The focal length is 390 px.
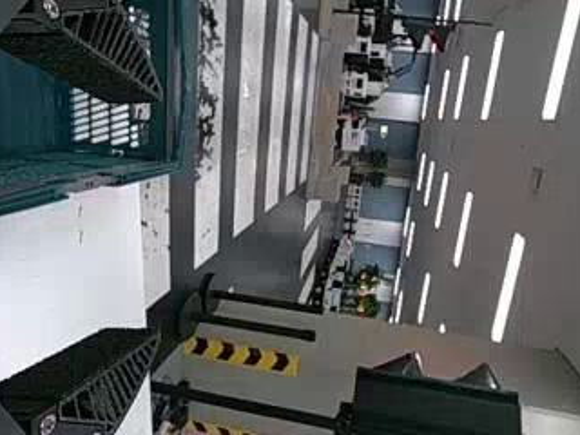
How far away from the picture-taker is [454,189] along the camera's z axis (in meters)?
7.402

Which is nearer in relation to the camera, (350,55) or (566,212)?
(566,212)

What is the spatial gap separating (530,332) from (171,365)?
3.037 meters

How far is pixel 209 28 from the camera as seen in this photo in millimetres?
2440

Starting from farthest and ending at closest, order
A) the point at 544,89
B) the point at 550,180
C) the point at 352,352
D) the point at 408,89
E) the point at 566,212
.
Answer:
the point at 408,89
the point at 544,89
the point at 550,180
the point at 566,212
the point at 352,352

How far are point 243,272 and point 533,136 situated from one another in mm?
3271

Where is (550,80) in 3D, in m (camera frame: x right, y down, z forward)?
(2.554, -1.347, 3.705)

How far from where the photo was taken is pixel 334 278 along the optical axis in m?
9.958

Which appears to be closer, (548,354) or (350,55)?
(548,354)

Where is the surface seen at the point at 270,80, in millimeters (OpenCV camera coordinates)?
(-182, -1339, 3841)

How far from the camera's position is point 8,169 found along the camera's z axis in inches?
13.67

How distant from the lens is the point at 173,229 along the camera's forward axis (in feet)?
7.754

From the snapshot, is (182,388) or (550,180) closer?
(182,388)

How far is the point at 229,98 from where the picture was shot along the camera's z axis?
291.7cm

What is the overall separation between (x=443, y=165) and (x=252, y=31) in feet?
22.105

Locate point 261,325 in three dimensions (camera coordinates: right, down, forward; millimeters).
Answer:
(-179, 700, 2562)

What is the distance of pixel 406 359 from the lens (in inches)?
77.92

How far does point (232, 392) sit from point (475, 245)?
13.744 feet

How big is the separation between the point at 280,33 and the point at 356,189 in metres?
9.343

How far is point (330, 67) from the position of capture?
6.715 meters

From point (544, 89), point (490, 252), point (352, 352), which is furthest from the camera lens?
point (490, 252)

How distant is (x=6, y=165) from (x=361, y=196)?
12893 millimetres

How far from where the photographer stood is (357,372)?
1.793m
